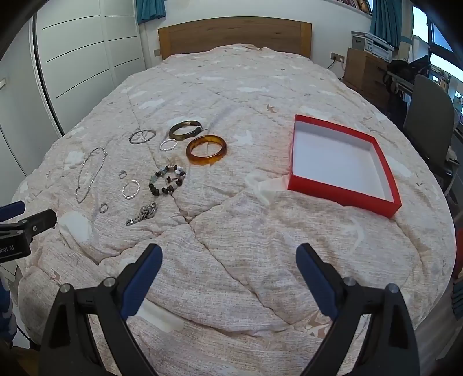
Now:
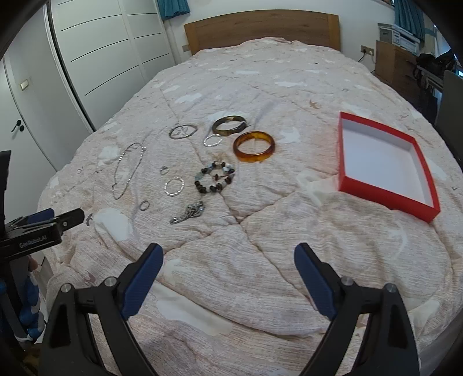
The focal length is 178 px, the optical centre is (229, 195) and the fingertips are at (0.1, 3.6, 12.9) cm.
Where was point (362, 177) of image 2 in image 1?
[312, 176]
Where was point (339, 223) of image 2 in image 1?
[287, 220]
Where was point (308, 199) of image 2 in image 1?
[255, 198]
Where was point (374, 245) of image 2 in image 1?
[325, 241]
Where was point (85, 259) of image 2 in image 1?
[51, 258]
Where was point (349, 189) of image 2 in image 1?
[298, 188]
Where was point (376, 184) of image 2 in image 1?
[328, 182]
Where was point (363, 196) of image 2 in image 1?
[313, 194]
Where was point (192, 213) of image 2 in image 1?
[146, 214]
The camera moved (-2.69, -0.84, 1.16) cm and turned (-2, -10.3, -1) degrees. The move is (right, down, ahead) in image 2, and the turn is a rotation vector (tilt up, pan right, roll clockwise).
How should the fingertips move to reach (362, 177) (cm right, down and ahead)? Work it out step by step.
Same point in image 1: (312, 176)
Lens distortion: too large to triangulate
Depth ≈ 23.3 cm
Right of the camera ≈ 22.1 cm
Down from the camera ≈ -2.9 cm
Offset = (right, down, depth) − fingertips = (22.1, -2.9, 23.3) − (0.1, 3.6, 12.9) = (22.0, -6.5, 10.4) cm
Between the fingers? no
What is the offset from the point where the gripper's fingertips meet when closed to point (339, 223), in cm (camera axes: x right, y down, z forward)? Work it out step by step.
Same point in image 1: (287, 220)
Lens distortion: too large to triangulate
Depth ≈ 18.9 cm
Right of the camera ≈ 13.8 cm
Down from the camera ≈ 3.5 cm
Offset = (right, down, depth) − fingertips = (13.8, 3.5, 18.9) − (0.1, 3.6, 12.9) = (13.7, -0.1, 6.0) cm
Between the fingers? no
